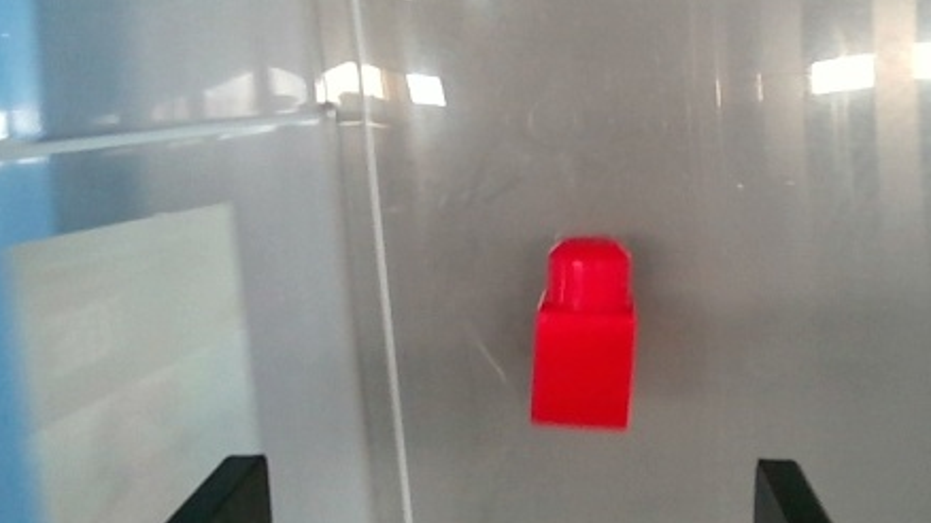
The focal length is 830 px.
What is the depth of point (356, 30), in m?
0.284
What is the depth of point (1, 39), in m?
0.269
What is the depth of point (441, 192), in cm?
28.9
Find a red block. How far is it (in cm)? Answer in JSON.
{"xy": [587, 319], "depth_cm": 25.2}
